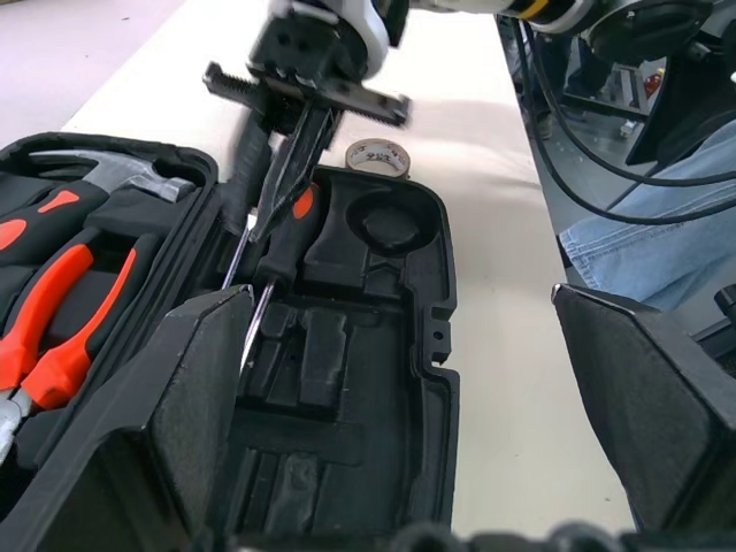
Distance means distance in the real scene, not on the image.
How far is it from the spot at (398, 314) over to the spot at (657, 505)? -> Roughly 7.1 inches.
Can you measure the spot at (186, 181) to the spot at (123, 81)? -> Just about 8.2 inches.
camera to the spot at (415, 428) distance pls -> Roughly 7.7 inches.
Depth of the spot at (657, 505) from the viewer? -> The camera is 2.7 inches from the spot at (657, 505).
